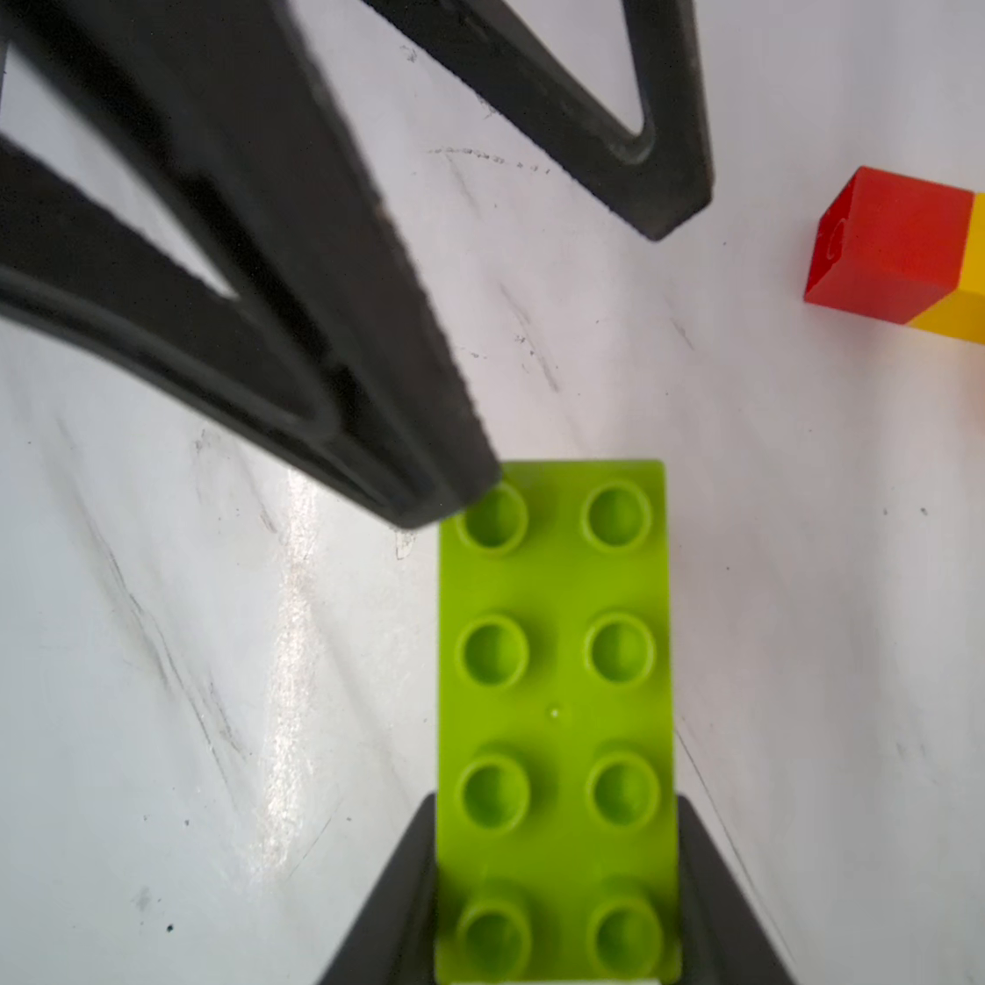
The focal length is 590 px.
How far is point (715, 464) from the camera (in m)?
0.22
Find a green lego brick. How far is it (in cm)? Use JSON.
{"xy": [557, 802], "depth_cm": 7.5}
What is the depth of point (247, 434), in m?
0.07
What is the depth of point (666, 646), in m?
0.08
